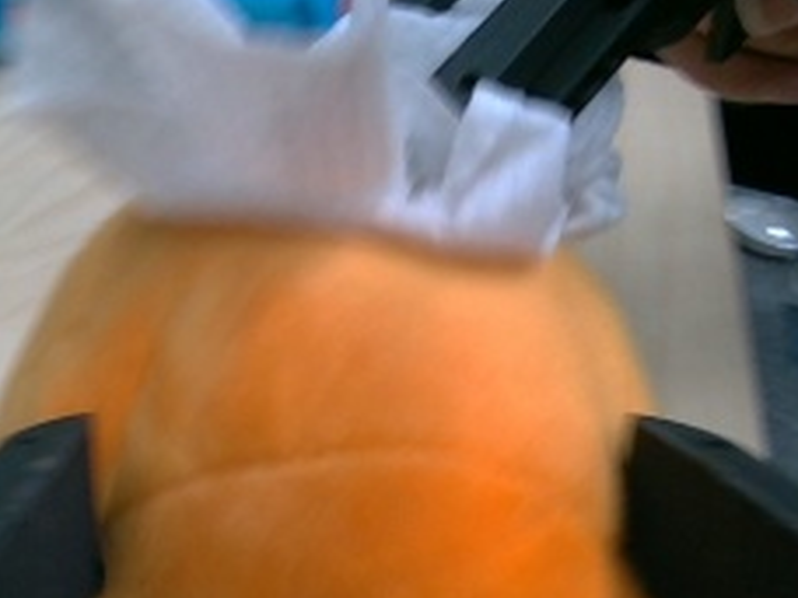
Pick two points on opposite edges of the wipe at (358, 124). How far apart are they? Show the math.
True span ≈ 8.7 cm
Edge pixels: (57, 124), (617, 124)
Span in pixels = 617 − 57 = 560 px
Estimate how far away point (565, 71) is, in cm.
11.2
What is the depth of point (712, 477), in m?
0.079
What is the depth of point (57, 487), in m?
0.076
